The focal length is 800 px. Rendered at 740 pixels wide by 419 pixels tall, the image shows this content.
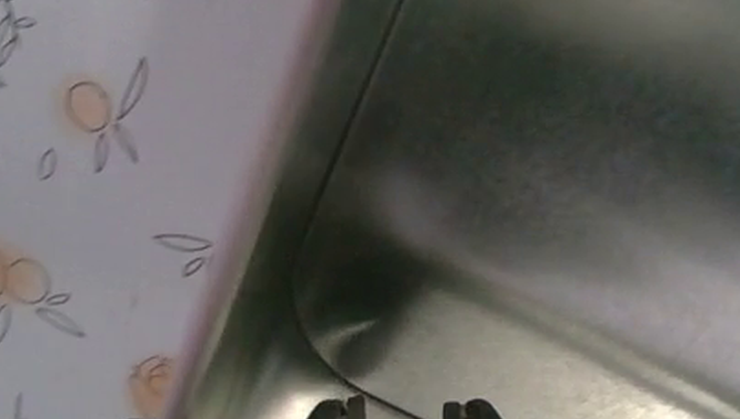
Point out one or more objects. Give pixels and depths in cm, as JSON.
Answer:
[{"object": "metal tray", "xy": [332, 30], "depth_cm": 11.9}]

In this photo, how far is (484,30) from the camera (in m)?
0.113

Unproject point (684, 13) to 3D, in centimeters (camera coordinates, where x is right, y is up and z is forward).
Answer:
(4.3, 2.7, 10.5)

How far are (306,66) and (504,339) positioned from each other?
5.5 centimetres

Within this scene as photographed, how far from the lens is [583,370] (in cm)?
13.0

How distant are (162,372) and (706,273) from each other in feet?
0.320

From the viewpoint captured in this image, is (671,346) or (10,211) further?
(10,211)

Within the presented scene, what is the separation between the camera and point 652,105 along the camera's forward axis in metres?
0.111

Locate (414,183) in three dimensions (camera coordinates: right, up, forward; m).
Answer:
(0.007, 0.004, 0.125)

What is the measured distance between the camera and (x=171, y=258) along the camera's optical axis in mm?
141

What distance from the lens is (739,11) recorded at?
104 millimetres

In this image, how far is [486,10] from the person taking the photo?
0.112m

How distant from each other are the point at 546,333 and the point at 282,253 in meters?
0.046

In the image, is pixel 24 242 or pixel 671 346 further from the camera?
pixel 24 242

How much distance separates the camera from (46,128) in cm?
13.7

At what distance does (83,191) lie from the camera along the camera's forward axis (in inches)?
5.51

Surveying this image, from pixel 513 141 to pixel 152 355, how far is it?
0.259ft

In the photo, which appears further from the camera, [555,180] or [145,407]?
[145,407]
